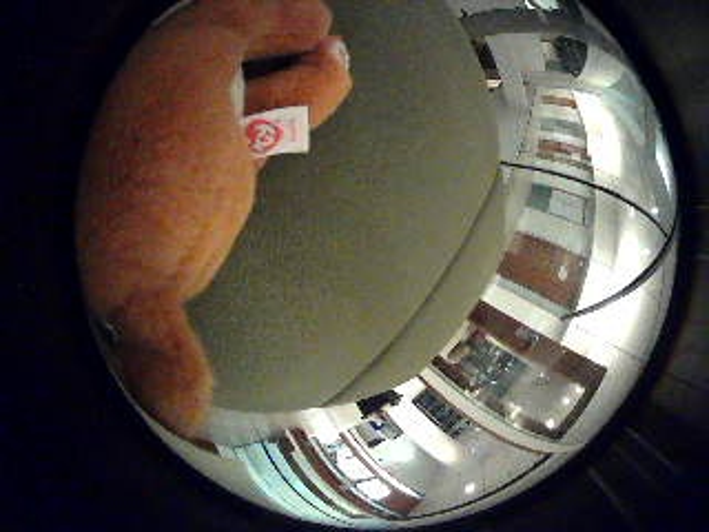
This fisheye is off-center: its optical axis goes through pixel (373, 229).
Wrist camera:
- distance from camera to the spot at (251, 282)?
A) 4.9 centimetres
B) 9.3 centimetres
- B) 9.3 centimetres
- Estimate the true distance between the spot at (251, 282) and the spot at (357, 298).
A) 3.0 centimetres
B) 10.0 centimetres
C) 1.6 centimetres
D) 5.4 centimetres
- B) 10.0 centimetres
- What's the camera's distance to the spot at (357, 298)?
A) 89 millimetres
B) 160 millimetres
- B) 160 millimetres
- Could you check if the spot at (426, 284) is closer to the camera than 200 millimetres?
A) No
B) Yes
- A) No
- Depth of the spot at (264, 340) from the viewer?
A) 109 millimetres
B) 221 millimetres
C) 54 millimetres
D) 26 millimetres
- A) 109 millimetres
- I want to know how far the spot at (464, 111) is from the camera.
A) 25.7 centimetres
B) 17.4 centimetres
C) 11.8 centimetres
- B) 17.4 centimetres
